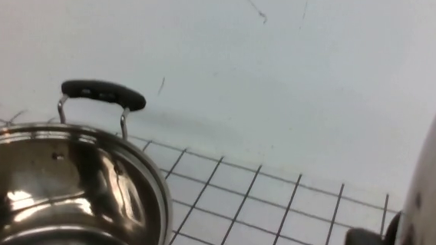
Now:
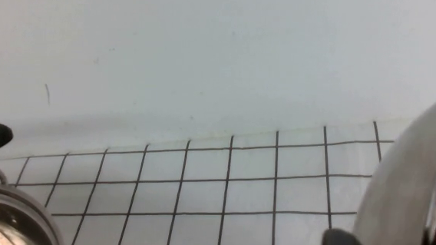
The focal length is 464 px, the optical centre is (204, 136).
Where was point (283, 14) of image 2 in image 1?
[395, 82]
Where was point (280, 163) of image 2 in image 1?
[339, 211]
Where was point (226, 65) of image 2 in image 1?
[326, 109]
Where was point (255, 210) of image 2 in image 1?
[308, 241]
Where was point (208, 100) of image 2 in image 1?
[296, 134]
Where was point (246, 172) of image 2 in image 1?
[306, 208]
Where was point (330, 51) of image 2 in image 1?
[422, 126]
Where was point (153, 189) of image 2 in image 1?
[220, 194]
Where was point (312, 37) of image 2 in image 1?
[412, 109]
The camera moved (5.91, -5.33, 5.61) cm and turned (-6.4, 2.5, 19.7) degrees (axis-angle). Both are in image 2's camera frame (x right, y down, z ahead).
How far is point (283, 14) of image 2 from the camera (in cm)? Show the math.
In image 1: (395, 82)
Lens distortion: small
Without the rotation = (395, 82) rotated by (6.4, -2.5, -19.7) degrees = (338, -28)
Shift in x = 338 - 283 = 55 px
Pixels from centre = 338 - 204 = 134 px
Depth = (focal length * move right - pixels from centre * move ahead) / shift = (464 * 5.91 - 134 * 5.61) / 55 = (2742.24 - 751.74) / 55 = 1990.5 / 55 = 36.2 cm
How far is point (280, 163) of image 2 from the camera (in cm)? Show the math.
In image 1: (339, 211)
Lens distortion: small
Without the rotation = (339, 211) rotated by (6.4, -2.5, -19.7) degrees = (325, 114)
Shift in y = 114 - 163 = -49 px
Pixels from centre = 114 - 136 = -22 px
Depth = (focal length * move down - pixels from centre * move ahead) / shift = (464 * (-5.33) - (-22) * 5.61) / (-49) = (-2473.12 - (-123.42)) / (-49) = -2349.7 / (-49) = 48.0 cm
